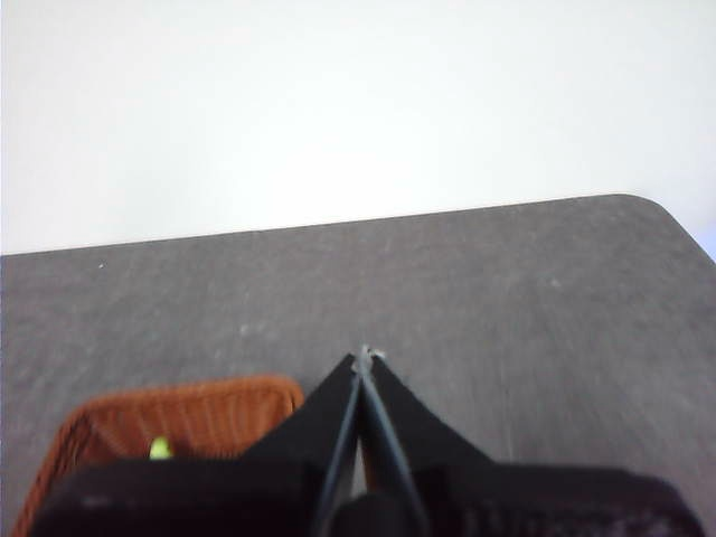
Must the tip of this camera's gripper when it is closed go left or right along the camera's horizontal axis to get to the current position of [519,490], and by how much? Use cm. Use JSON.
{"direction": "right", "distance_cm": 1.7}

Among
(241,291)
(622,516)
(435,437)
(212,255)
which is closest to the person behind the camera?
(622,516)

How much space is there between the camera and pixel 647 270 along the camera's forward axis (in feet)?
1.90

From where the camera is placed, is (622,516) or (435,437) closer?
(622,516)

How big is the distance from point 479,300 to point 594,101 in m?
0.29

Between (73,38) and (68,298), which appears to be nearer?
(73,38)

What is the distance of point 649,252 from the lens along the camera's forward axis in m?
0.60

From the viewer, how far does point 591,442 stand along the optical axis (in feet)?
1.38

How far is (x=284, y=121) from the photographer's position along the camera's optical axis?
1.975ft

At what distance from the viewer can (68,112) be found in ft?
1.90

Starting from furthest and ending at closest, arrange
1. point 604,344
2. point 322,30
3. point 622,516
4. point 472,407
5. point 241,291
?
point 241,291 > point 322,30 > point 604,344 > point 472,407 > point 622,516

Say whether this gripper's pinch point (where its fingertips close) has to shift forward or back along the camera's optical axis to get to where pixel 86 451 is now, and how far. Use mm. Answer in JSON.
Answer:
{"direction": "forward", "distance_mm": 259}

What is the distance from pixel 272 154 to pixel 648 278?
1.517 feet

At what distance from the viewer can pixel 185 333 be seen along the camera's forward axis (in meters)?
0.55

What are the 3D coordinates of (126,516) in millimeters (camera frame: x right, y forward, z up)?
(-25, 52, -26)

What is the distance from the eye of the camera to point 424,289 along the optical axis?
58.1cm

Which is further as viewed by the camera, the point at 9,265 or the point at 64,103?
the point at 9,265

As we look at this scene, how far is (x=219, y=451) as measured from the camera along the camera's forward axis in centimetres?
43.3

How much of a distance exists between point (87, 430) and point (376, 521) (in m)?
0.41

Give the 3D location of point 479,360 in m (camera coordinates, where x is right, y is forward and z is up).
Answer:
(0.110, 0.496, -0.092)

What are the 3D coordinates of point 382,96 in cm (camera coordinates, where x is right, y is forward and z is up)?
(1.8, 59.2, 20.0)

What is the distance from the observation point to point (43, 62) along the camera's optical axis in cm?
54.2

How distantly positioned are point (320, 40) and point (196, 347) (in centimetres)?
35.6

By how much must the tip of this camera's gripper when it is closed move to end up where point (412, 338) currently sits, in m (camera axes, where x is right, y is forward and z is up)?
(0.047, 0.391, -0.049)

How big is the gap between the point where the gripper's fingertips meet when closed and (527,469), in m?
0.08

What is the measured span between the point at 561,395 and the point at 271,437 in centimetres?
42.8

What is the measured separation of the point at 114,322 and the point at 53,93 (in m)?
0.27
